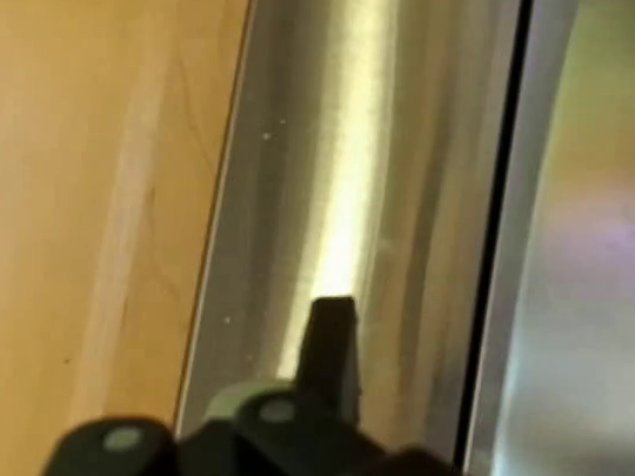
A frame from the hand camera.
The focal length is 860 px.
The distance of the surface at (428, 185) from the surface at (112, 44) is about 0.180 meters.
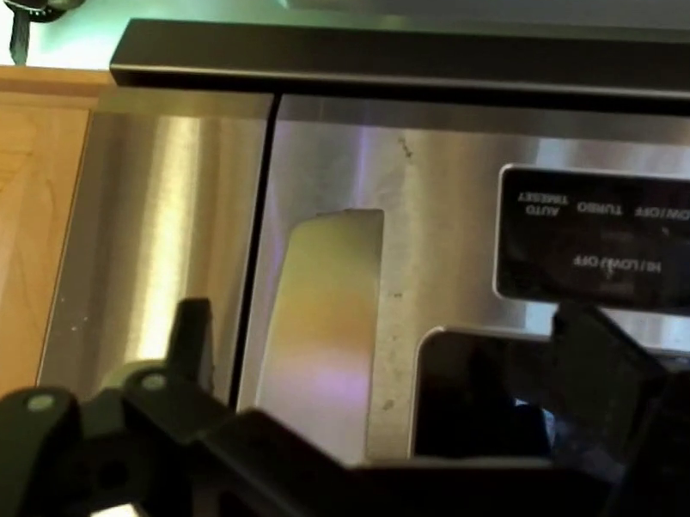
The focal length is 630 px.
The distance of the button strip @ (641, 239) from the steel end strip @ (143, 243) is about 0.175 meters.
